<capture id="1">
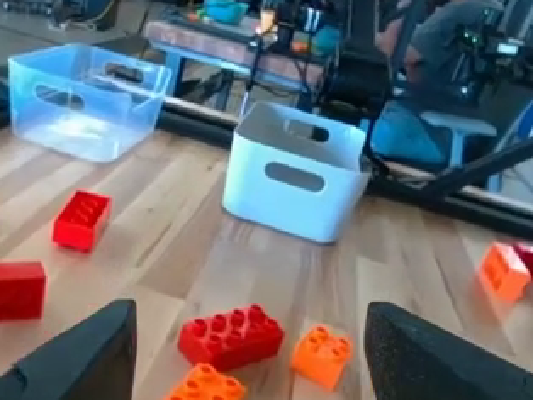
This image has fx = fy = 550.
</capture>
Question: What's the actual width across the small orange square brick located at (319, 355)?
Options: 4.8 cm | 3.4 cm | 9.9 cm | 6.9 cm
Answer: 3.4 cm

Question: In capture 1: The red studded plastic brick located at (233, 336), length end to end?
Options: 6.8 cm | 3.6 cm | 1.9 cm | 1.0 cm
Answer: 6.8 cm

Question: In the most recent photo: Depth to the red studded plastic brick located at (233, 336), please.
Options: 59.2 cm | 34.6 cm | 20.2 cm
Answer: 34.6 cm

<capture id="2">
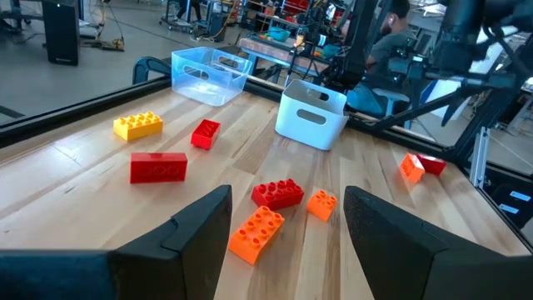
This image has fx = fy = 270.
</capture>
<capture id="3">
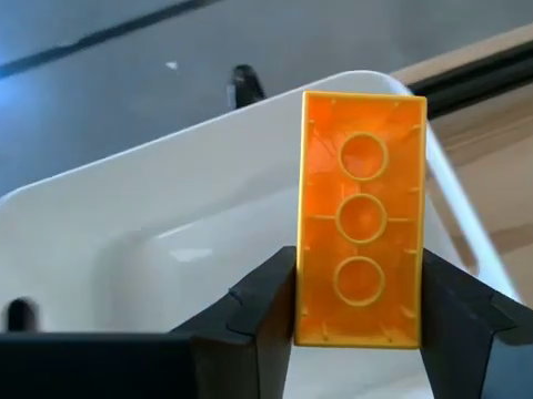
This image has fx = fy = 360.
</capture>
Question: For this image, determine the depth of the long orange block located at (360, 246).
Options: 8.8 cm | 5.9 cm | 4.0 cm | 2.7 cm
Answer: 8.8 cm

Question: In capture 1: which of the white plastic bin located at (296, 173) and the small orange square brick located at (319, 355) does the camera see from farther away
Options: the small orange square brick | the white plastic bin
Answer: the white plastic bin

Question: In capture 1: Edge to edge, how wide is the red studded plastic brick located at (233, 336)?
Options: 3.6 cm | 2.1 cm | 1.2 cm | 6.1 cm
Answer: 3.6 cm

